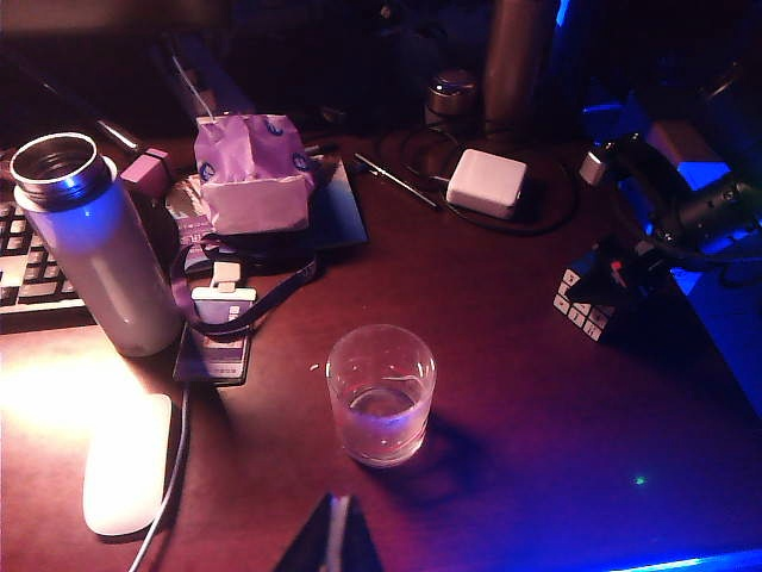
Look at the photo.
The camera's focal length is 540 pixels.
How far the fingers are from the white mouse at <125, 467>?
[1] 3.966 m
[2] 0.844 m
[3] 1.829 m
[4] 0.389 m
4
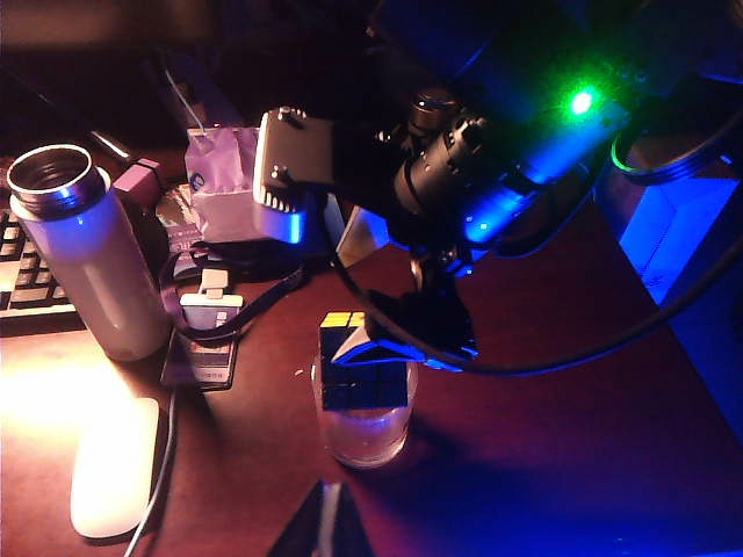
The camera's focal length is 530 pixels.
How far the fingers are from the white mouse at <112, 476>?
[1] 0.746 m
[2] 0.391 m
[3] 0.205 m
2
